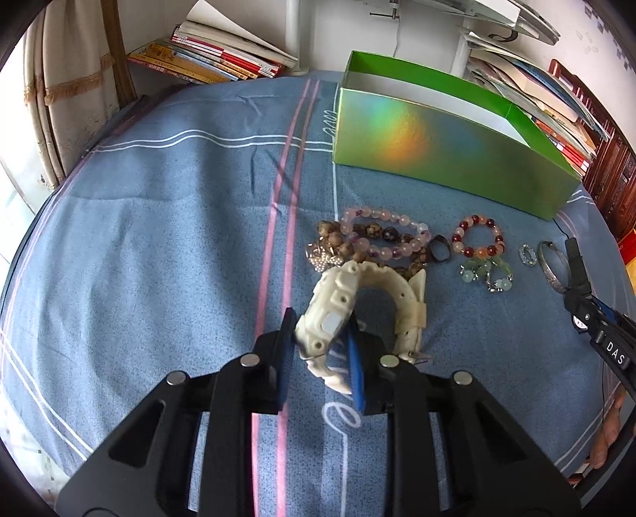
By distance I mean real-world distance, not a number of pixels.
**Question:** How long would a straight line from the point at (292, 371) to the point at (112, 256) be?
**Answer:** 16.5 centimeters or so.

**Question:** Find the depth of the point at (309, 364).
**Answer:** Its depth is about 9.7 centimeters.

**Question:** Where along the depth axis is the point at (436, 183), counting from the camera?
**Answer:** The camera is 20.3 centimeters from the point at (436, 183).

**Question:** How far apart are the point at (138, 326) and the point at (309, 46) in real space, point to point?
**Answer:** roughly 57.8 centimeters

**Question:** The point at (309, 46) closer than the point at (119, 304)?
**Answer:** No

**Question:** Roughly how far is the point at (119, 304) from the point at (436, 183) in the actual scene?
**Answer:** Roughly 27.7 centimeters in a straight line.

